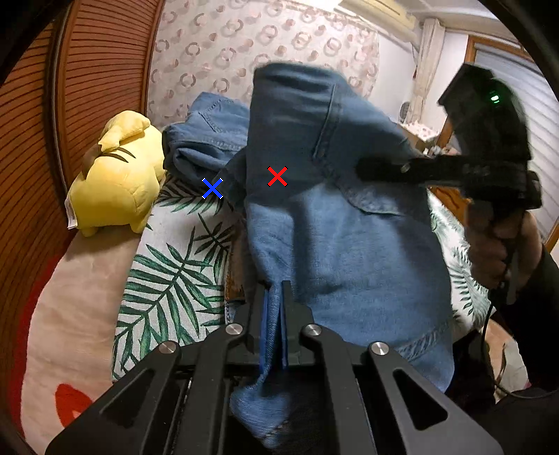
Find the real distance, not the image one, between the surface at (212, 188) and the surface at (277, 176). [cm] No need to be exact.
11
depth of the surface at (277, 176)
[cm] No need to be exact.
15
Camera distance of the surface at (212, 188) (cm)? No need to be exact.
23
